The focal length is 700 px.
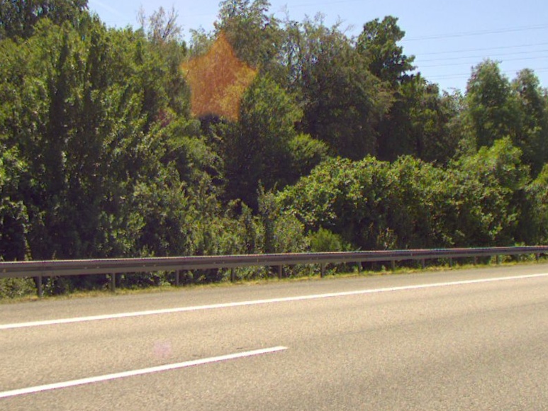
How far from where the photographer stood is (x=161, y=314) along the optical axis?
38.0 feet

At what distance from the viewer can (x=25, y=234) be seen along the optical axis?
712 inches

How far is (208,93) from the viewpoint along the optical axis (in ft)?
205

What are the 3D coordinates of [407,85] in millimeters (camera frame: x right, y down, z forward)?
(13622, -12063, 77159)

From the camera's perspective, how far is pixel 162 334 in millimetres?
9406

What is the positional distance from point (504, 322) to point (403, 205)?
815 inches

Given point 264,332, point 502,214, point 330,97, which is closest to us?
point 264,332

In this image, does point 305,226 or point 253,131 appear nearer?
point 305,226

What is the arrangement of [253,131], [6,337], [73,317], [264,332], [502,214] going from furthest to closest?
[253,131], [502,214], [73,317], [264,332], [6,337]

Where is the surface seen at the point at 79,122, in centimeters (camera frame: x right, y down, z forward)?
(-587, -243, 2075)

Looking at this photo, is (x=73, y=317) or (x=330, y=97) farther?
(x=330, y=97)

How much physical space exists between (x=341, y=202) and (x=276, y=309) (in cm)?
1780

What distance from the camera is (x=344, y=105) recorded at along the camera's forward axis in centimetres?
6575

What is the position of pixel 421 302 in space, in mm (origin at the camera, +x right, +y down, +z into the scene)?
(2746, 1791, 13989)

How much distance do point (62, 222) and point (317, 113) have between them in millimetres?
45309

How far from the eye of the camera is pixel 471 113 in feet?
261

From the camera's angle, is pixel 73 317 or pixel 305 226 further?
pixel 305 226

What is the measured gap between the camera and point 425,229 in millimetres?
33485

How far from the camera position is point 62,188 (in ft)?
67.2

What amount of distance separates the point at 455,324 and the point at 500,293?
5818 millimetres

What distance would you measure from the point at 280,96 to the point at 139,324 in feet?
138

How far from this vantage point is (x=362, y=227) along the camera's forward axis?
100 ft

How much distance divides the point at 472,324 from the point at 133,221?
1165 cm
